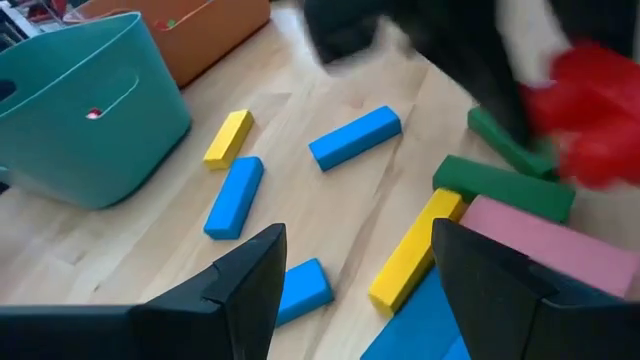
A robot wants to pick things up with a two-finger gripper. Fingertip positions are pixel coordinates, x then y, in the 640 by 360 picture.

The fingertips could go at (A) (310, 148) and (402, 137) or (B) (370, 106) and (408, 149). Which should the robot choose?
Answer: B

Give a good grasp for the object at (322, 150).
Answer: [[343, 119], [372, 168]]

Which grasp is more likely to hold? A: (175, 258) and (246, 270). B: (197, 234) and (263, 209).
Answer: B

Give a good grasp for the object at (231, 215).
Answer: [[208, 206], [267, 197]]

